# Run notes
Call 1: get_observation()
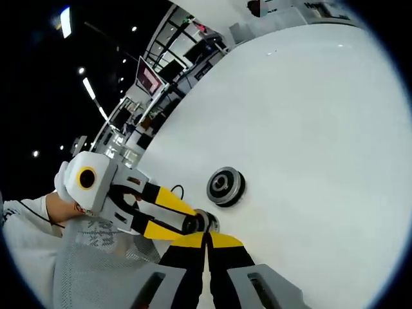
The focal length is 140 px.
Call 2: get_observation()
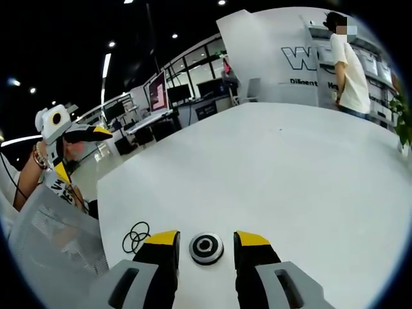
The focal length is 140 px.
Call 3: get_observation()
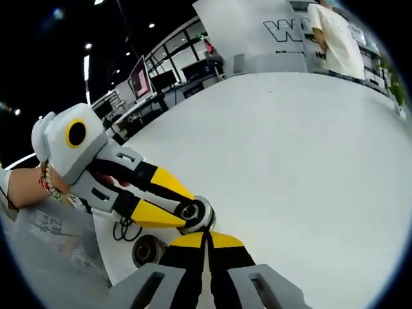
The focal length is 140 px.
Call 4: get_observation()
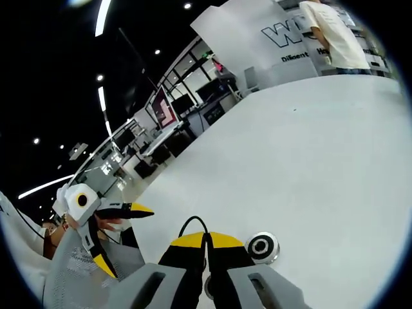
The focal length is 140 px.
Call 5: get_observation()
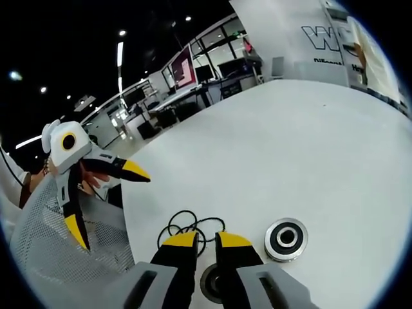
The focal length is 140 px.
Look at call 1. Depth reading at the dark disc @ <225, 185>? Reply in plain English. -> The camera is 13.5 centimetres from the dark disc @ <225, 185>.
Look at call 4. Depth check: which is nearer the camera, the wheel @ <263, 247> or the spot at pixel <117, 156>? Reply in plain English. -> The wheel @ <263, 247>, by the look of it.
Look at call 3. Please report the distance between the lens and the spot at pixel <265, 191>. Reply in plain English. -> Its depth is about 13.7 centimetres.
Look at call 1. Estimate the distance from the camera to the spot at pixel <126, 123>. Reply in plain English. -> The spot at pixel <126, 123> sits about 322.6 centimetres away.
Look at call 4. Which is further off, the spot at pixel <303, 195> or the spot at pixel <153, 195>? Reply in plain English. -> The spot at pixel <153, 195> is the more distant one.
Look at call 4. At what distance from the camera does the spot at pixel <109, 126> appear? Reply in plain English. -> Roughly 386.8 centimetres.
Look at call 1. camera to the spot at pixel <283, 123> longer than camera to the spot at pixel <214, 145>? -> no
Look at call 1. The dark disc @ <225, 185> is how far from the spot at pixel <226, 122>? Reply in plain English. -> About 13.9 centimetres.
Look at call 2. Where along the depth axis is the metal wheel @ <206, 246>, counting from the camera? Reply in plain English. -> The camera is 14.2 centimetres from the metal wheel @ <206, 246>.
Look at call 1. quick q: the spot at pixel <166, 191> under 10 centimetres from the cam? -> no
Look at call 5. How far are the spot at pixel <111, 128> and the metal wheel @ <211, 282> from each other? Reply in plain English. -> Looks like 541.8 centimetres.
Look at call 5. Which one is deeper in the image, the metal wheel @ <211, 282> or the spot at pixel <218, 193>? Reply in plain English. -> My answer is the spot at pixel <218, 193>.
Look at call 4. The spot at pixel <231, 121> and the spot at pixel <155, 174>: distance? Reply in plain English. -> Best guess: 299.5 centimetres.
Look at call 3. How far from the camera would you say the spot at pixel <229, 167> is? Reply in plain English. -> 18.3 centimetres from the camera.
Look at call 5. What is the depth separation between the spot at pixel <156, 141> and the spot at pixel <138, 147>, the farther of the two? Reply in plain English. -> 264.3 centimetres.
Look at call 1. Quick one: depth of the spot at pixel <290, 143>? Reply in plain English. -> Roughly 12.8 centimetres.
